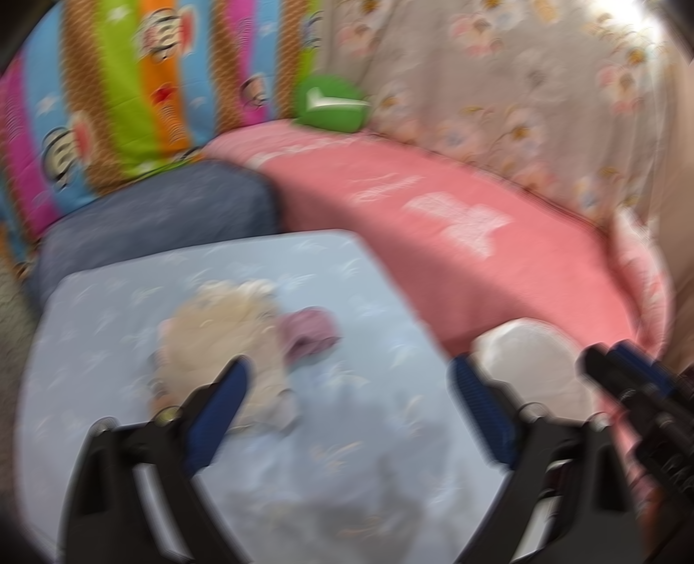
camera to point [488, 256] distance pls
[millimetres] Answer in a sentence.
The camera is 469 millimeters from point [488, 256].
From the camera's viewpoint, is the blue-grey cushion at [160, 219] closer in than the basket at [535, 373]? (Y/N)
N
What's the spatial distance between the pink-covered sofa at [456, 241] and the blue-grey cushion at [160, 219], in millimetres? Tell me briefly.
Straight line: 665 millimeters.
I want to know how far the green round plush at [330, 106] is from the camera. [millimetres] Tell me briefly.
1029 millimeters or so.
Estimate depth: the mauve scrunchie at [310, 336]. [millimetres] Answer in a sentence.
I'd say 269 millimeters.
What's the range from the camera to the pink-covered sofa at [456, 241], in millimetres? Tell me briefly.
Looks like 485 millimeters.
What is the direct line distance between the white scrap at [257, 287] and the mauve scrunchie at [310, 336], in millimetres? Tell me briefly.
110 millimeters or so.
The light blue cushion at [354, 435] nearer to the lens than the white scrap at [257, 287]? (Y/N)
Y
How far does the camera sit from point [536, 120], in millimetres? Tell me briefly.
654 millimeters.
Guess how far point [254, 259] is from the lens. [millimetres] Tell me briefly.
441 millimeters or so.
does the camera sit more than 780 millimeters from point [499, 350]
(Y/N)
N
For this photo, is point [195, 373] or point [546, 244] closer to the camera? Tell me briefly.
Point [195, 373], by the look of it.
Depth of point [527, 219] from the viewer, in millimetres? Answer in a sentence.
I'd estimate 651 millimeters.
